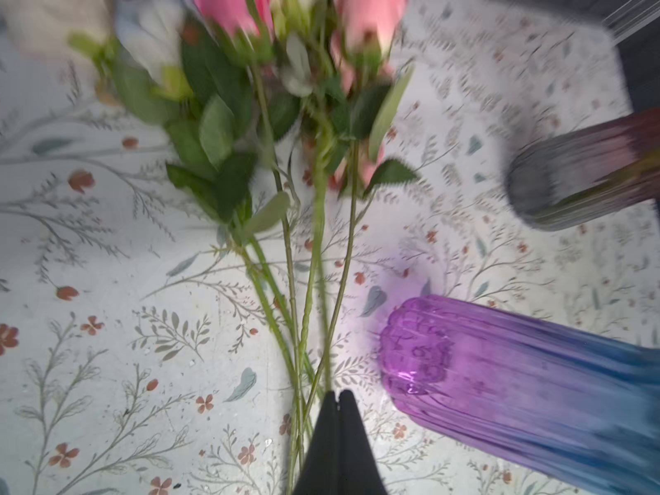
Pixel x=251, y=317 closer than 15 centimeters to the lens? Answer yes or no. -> no
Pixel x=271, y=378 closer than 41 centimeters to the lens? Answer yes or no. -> yes
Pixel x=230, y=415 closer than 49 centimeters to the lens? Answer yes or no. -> yes
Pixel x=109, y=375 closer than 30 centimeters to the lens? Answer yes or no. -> yes
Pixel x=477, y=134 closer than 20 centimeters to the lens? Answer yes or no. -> no
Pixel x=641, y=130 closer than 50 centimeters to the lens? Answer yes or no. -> yes
